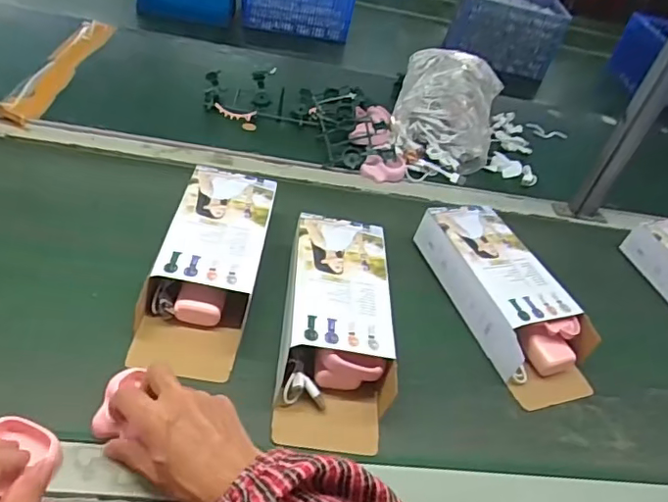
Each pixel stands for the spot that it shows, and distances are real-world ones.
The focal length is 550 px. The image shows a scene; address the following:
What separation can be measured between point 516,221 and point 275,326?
76.4cm

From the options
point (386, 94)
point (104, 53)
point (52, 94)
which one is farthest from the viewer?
point (386, 94)

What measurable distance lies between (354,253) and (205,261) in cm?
15.6

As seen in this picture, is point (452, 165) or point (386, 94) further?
point (386, 94)

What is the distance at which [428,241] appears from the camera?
26.08 inches

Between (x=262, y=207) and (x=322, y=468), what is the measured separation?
0.330m

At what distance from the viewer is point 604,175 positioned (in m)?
0.775

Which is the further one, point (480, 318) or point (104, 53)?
point (104, 53)

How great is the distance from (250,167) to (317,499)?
19.62 inches

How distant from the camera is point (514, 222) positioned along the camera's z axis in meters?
1.158

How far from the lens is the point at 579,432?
1.749ft

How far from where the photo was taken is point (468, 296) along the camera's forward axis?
604 mm

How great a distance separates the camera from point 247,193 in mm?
620

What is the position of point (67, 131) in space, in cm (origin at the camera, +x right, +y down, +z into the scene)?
(-34.9, -15.5, 71.3)

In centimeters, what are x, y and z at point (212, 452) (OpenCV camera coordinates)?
(-8.2, 13.6, 36.9)

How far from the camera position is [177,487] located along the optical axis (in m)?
0.366

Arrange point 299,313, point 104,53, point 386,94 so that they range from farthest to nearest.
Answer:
point 386,94, point 104,53, point 299,313

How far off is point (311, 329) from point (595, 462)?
11.44 inches

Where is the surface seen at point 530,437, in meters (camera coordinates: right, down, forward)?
(0.189, 0.179, 0.525)

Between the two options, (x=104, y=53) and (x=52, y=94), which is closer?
(x=52, y=94)

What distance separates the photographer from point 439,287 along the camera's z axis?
0.636m

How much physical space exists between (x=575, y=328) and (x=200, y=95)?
24.46 inches

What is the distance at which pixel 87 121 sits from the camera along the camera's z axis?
29.00 inches
